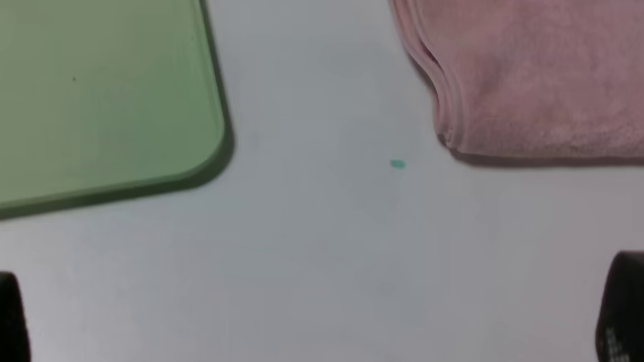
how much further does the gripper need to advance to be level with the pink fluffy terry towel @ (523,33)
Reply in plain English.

332 millimeters or so.

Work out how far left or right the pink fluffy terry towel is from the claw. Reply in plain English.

150 millimeters to the right or so.

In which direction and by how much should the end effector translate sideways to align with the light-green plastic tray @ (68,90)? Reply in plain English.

From here, 135 millimeters to the left.

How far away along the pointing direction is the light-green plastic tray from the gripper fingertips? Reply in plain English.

303 millimeters from the fingertips.

